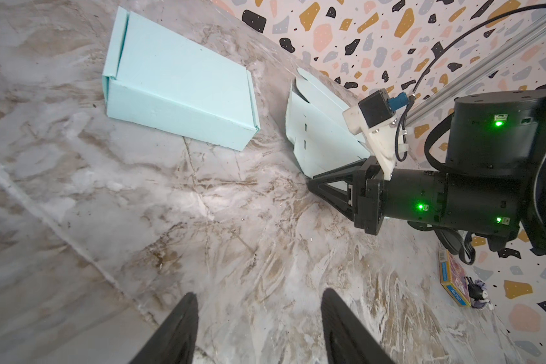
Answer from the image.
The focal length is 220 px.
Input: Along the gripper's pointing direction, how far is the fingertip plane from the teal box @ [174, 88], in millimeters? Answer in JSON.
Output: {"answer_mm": 173}
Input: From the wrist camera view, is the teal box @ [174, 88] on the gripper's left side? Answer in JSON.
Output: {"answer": true}
